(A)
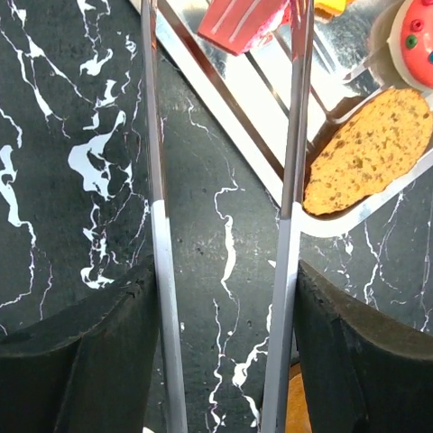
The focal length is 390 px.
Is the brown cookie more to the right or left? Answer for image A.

right

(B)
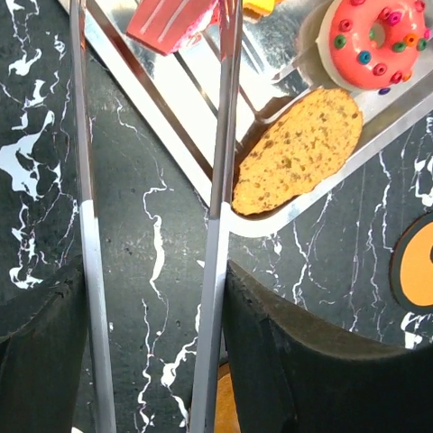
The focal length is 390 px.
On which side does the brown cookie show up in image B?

right

